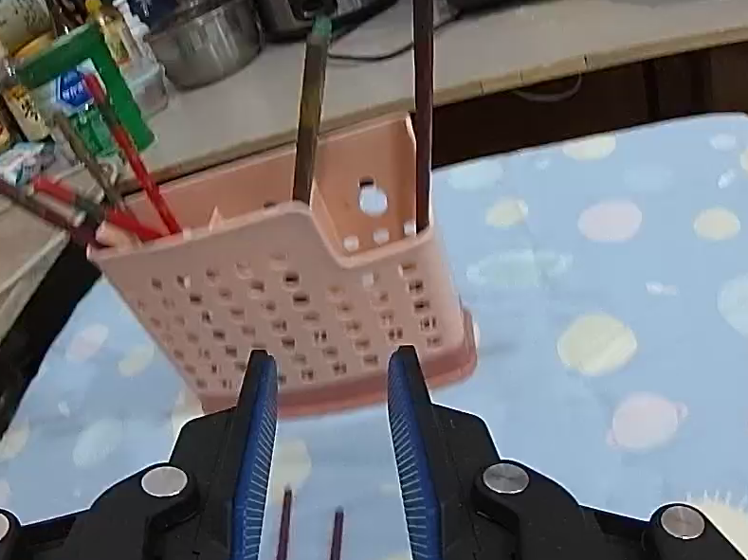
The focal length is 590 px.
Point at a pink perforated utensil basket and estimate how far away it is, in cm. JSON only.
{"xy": [339, 282], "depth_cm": 29.6}
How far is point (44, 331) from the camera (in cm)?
60.4
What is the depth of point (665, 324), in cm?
30.1
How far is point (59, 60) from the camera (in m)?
0.655
